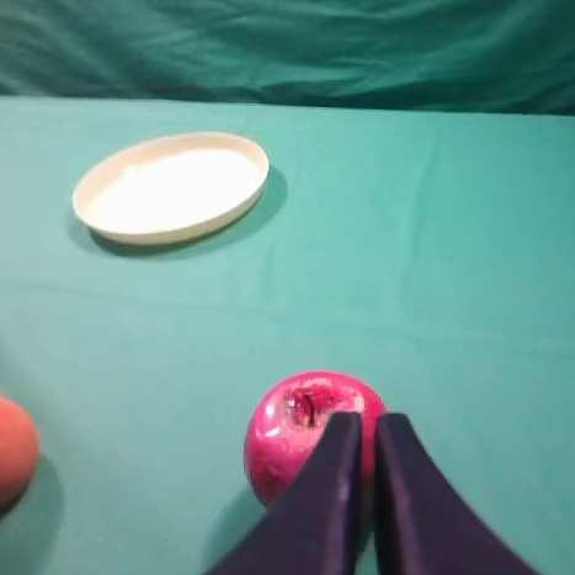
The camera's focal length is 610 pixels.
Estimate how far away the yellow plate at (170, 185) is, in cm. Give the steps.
Actual span ≈ 18.3 cm
Edges: (73, 206), (268, 173)
Span in pixels = √((268 − 73)² + (206 − 173)²) = 198 px
Depth = focal length × actual span ÷ span in pixels = 610 × 18.3 ÷ 198 = 56.4 cm
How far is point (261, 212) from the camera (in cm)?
57.0
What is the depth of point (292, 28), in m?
0.712
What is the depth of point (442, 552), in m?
0.073
